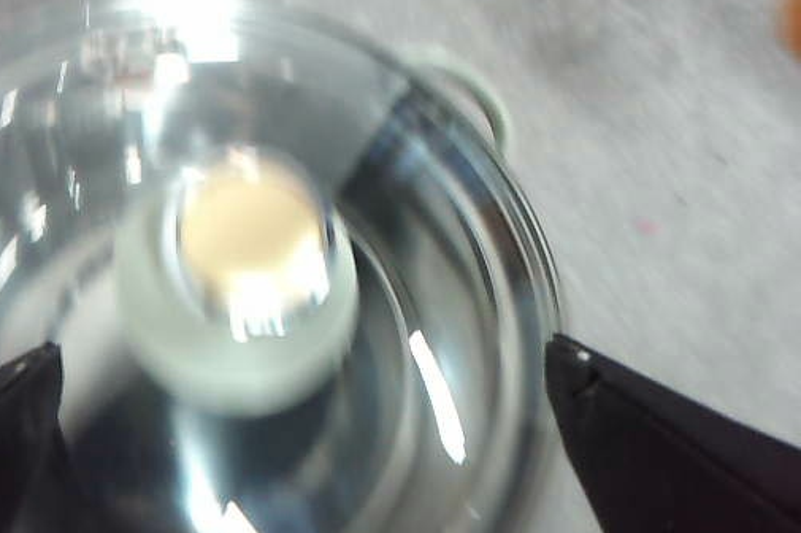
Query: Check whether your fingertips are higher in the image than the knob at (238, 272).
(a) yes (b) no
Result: b
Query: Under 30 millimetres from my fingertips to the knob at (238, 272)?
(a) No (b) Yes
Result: a
